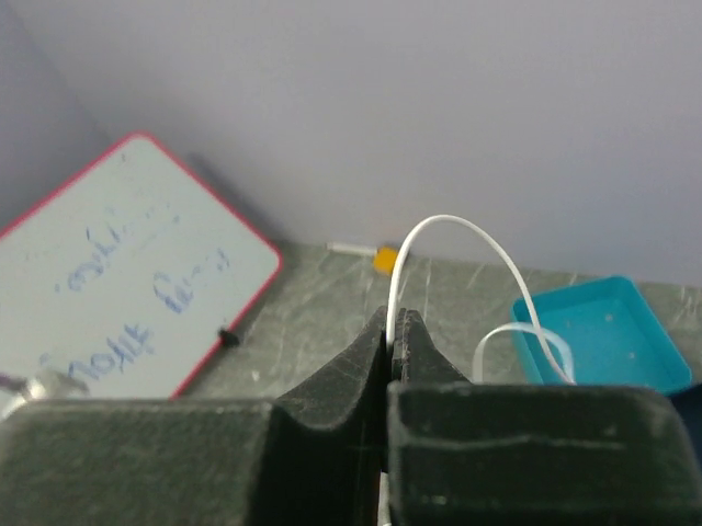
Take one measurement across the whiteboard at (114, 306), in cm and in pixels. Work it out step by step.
Real size ≈ 29.8 cm
Edges: (18, 220), (191, 375)
Apparent size = √((191 - 18)² + (375 - 220)²) = 232 px
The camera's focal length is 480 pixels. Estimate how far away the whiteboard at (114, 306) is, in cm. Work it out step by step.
Distance = focal length × real size / apparent size = 480 × 29.8 / 232 = 61.7 cm
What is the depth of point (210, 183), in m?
0.841
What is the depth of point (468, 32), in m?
0.534
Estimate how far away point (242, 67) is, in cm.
64.4
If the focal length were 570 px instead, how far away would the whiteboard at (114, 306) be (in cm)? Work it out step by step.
Distance = focal length × real size / apparent size = 570 × 29.8 / 232 = 73.2 cm
